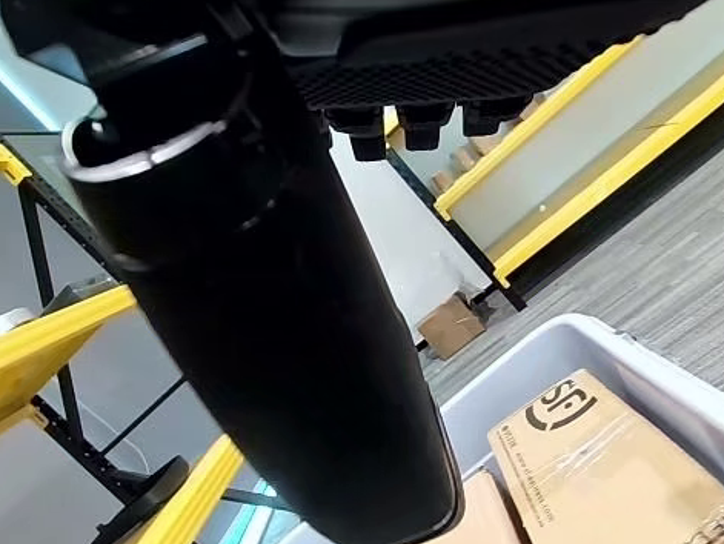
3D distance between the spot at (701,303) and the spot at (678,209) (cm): 56.8
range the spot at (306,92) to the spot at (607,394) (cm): 46.0
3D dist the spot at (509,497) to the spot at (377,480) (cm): 46.1
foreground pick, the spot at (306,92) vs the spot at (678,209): spot at (306,92)
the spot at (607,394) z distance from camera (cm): 43.2
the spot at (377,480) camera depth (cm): 7.2
